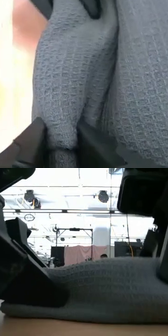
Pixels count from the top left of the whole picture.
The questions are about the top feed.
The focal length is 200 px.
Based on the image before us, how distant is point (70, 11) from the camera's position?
123mm

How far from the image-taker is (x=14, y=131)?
142 millimetres

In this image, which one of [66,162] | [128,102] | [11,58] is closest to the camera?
[66,162]

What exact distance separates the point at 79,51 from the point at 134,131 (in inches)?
2.03

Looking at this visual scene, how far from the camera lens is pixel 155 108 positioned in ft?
0.352

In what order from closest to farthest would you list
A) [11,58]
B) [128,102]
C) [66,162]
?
[66,162] < [128,102] < [11,58]

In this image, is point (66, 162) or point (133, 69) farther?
point (133, 69)

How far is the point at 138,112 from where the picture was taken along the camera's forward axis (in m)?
0.109

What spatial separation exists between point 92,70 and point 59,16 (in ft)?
0.130

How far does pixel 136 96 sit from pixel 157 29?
39mm

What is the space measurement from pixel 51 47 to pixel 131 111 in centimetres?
5.6

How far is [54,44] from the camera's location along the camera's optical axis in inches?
4.45

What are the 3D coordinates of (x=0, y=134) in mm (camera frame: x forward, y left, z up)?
(147, 66, -41)

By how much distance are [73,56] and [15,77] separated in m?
0.066

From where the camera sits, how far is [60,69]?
4.19 inches

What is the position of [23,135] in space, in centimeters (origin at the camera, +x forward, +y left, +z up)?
(7.5, 2.4, -2.1)

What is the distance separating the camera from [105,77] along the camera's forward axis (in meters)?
0.120

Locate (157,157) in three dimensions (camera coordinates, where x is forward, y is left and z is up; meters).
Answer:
(0.103, -0.035, -0.036)

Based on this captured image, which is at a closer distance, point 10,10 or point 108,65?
point 108,65

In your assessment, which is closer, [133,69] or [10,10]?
[133,69]

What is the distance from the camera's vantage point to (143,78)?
0.371ft

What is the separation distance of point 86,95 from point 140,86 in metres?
0.029

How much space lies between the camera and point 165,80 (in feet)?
0.361
